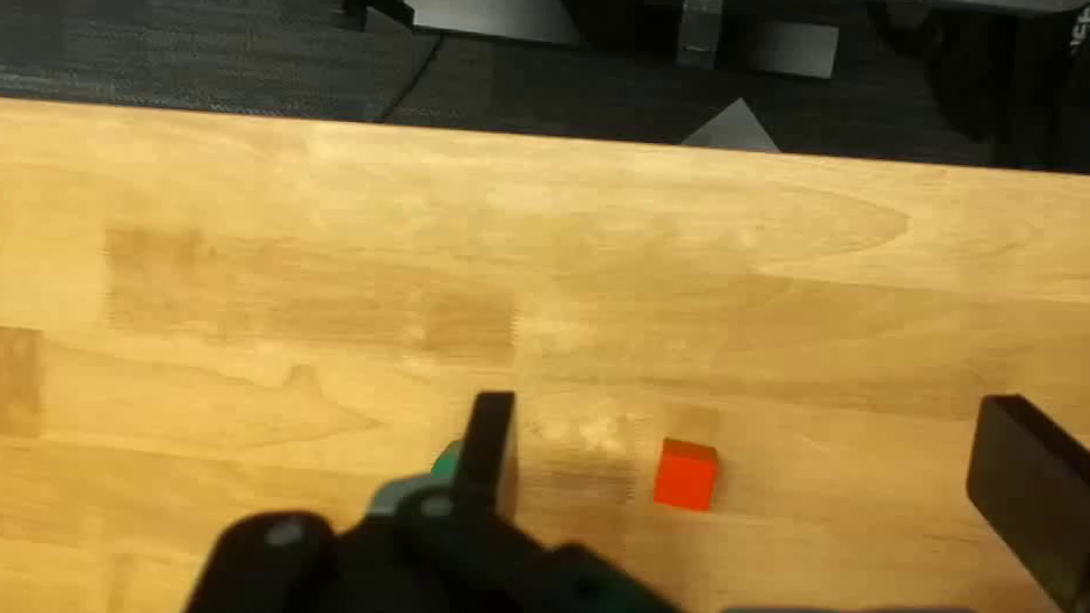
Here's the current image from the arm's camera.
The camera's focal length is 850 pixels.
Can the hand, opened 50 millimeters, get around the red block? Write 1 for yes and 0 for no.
1
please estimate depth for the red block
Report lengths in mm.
502
